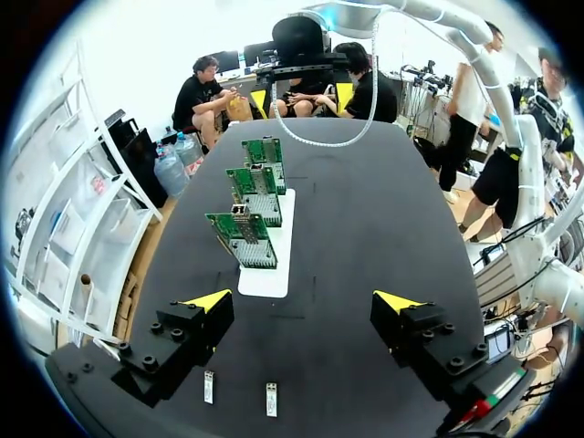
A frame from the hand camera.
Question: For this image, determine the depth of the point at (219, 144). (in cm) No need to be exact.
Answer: 58 cm

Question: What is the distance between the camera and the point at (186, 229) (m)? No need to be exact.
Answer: 0.37 m

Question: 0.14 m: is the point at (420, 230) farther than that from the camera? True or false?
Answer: true

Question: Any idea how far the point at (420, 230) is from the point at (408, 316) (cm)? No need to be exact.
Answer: 34 cm

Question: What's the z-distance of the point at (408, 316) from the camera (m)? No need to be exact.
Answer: 0.07 m

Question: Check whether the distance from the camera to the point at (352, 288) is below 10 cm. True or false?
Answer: false

